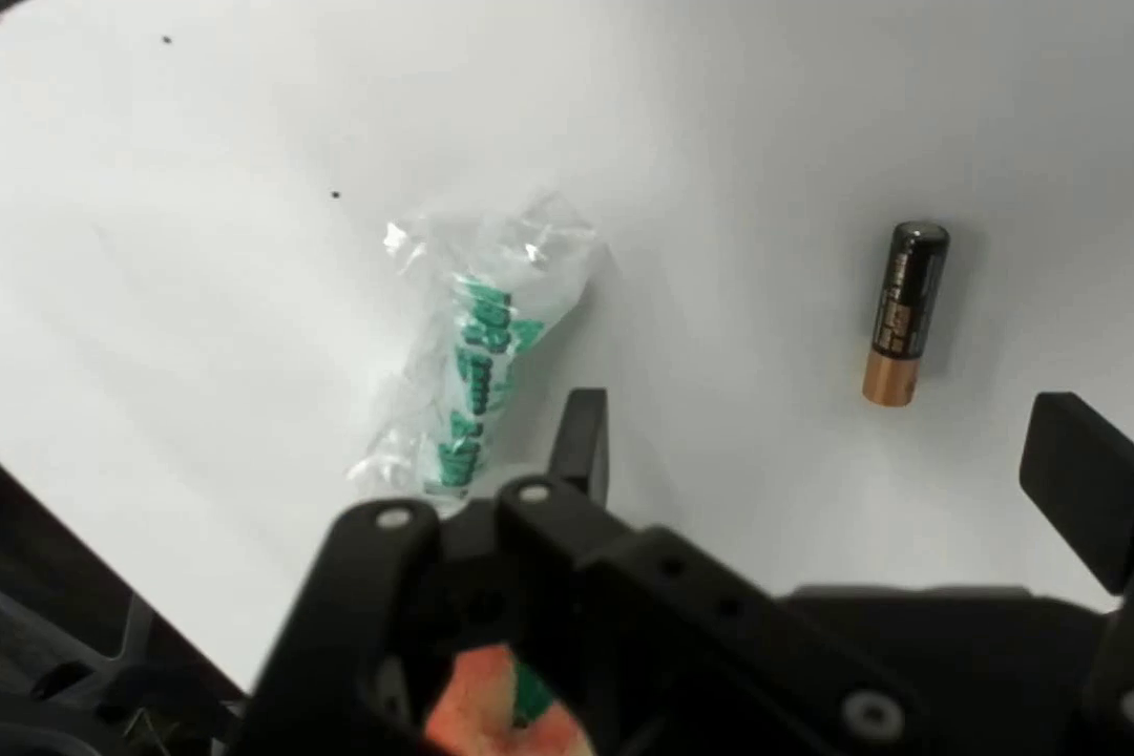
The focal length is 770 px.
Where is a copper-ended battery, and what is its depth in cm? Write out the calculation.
Location: (919, 245)
Edges: (883, 405), (925, 223)
Apparent size = √((925 - 883)² + (405 - 223)²) = 187 px
Actual size ≈ 5.0 cm
Depth = focal length · actual size / apparent size = 770 · 5.0 / 187 = 20.6 cm
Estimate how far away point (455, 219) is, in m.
0.188
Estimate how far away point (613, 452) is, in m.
0.225
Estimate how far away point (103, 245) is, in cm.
18.6
